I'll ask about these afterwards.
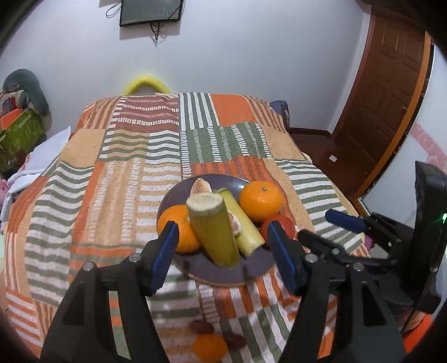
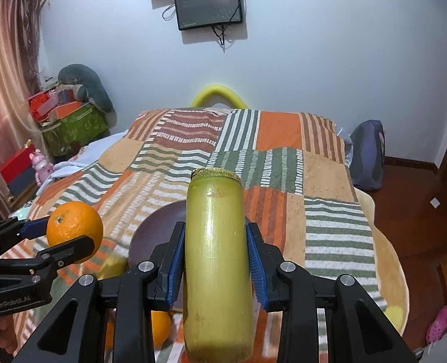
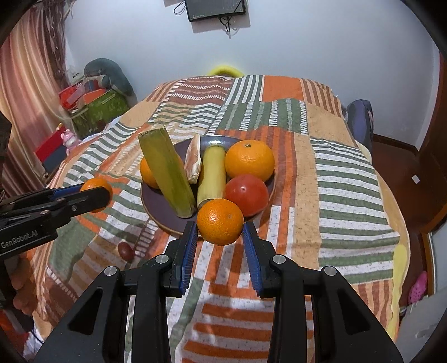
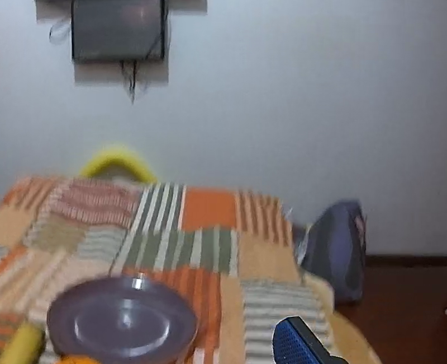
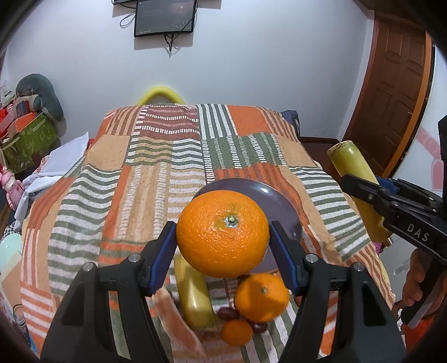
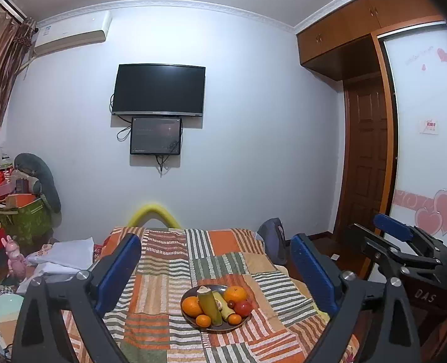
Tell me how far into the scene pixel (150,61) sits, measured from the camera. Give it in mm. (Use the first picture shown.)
895 millimetres.
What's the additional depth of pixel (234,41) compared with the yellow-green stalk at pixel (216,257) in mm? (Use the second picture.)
936 millimetres.
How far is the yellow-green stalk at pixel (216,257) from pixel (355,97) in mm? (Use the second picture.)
1460 millimetres.
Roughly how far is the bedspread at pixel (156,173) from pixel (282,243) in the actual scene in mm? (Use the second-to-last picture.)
311 millimetres.
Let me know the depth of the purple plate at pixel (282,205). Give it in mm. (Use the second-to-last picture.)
312 millimetres.
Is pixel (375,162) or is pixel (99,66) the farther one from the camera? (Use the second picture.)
Pixel (99,66).
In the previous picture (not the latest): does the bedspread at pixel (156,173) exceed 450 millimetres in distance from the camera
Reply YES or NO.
NO.
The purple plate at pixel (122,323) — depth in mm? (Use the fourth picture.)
407 millimetres.
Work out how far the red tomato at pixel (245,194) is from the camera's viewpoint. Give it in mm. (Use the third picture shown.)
175 millimetres.
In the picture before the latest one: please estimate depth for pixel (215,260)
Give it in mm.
89 millimetres.
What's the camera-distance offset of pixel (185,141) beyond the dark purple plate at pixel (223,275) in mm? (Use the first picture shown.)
206 millimetres.
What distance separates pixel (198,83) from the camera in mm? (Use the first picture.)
1135 millimetres.
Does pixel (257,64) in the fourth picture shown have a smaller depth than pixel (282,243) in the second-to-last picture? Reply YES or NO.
NO.
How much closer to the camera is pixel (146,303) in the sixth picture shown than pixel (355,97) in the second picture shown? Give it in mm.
641 millimetres.
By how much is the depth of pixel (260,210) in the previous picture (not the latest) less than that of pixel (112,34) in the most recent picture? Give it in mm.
1010 millimetres.
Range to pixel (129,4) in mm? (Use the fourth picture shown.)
1264 millimetres.
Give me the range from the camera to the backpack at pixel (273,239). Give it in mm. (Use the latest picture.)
1612 millimetres.
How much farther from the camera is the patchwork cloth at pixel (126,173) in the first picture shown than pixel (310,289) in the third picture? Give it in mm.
229 millimetres.
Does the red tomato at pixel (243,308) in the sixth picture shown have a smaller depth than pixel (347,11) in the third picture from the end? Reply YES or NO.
YES.
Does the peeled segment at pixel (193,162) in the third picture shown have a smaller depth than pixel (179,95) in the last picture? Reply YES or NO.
YES.
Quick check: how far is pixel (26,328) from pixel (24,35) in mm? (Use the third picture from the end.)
1454 millimetres.
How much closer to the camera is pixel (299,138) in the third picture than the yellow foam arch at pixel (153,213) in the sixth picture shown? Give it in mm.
1183 millimetres.
